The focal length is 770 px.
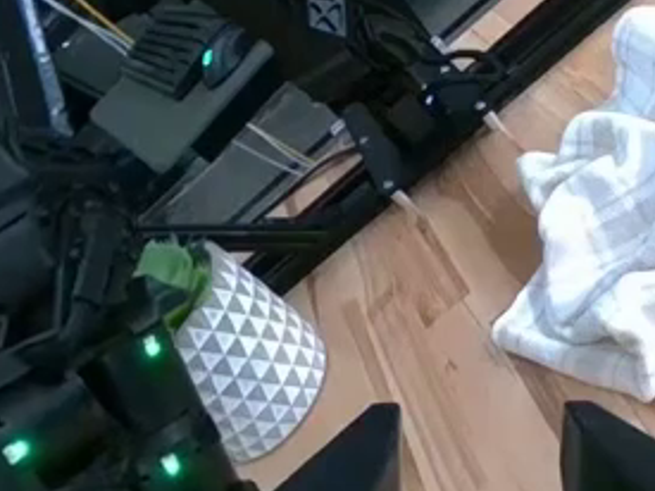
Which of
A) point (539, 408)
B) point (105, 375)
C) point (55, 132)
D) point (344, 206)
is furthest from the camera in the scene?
point (344, 206)

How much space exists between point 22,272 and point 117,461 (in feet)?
0.32

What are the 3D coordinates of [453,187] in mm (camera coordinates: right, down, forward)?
(112, -50, 675)

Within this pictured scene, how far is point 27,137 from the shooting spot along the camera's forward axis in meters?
0.39

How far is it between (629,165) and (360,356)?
0.25 m

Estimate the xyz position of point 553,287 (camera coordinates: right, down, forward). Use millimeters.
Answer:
(145, 26, 480)

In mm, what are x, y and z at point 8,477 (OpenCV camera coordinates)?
(-130, 96, 328)

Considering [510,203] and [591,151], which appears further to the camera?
[510,203]

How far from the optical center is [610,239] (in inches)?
18.65

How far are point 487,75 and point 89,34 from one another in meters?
2.46

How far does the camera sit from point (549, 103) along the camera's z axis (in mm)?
657

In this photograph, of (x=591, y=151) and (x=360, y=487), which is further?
(x=591, y=151)

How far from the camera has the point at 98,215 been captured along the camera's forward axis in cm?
36.8

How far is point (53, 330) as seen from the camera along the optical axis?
352mm

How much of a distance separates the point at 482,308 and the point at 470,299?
0.02 m

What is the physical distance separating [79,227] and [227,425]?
10.44 inches

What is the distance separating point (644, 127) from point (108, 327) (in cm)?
33.8

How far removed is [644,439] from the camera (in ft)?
0.28

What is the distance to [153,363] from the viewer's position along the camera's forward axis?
1.201 ft

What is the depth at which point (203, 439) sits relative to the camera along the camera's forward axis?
377 mm

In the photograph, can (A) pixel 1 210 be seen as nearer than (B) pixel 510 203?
Yes

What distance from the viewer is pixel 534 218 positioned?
1.876 ft

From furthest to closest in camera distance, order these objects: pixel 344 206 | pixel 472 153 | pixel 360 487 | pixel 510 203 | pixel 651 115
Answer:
pixel 344 206 > pixel 472 153 > pixel 510 203 > pixel 651 115 > pixel 360 487
